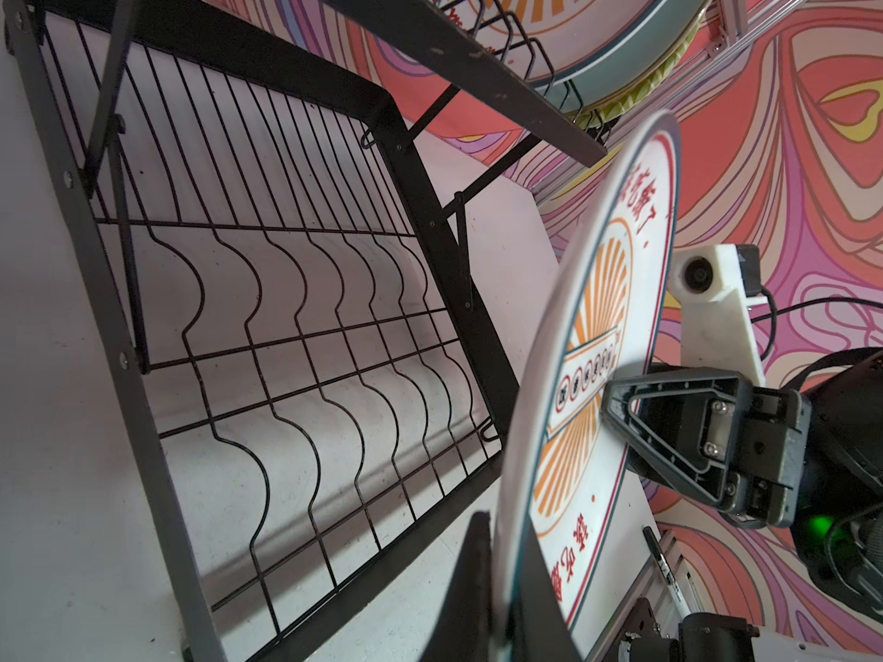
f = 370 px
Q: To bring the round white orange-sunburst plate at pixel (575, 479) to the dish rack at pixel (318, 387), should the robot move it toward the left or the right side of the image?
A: left
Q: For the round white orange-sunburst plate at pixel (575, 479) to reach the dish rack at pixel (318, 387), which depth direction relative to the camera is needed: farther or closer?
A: farther
